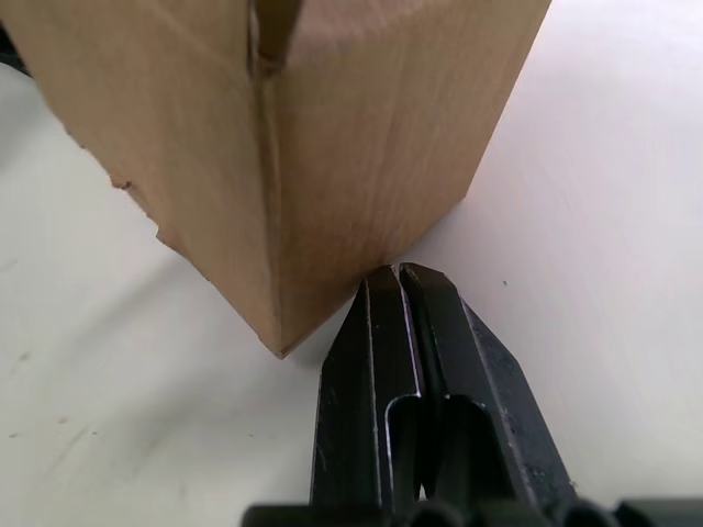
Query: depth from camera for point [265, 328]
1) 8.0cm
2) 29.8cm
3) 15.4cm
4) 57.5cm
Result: 1
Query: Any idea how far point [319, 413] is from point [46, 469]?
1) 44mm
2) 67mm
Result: 2
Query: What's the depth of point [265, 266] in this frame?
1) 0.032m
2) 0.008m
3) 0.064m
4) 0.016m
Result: 3
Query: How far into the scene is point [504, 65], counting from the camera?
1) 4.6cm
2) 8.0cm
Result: 2
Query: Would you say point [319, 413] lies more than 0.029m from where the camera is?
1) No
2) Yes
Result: 2
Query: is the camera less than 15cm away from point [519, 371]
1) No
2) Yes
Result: 2
